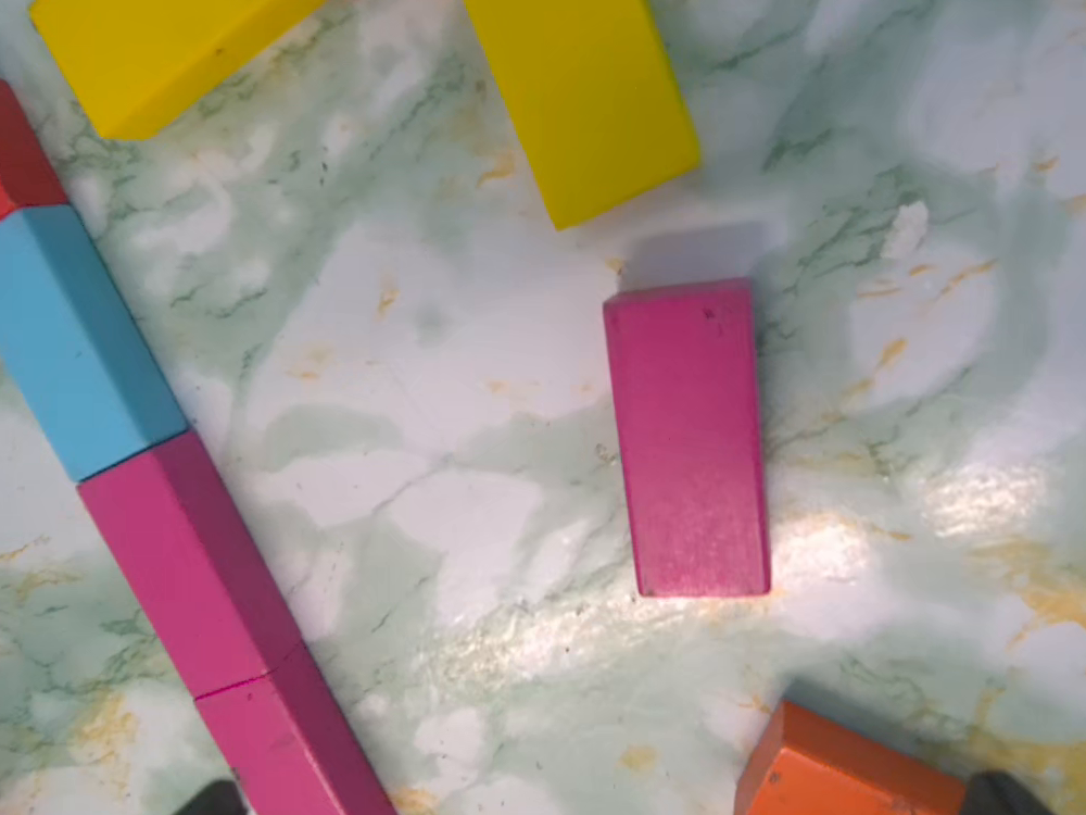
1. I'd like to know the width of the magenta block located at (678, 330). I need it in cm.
2.7
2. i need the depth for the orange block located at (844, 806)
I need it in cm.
16.0
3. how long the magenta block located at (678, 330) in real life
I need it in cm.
6.0
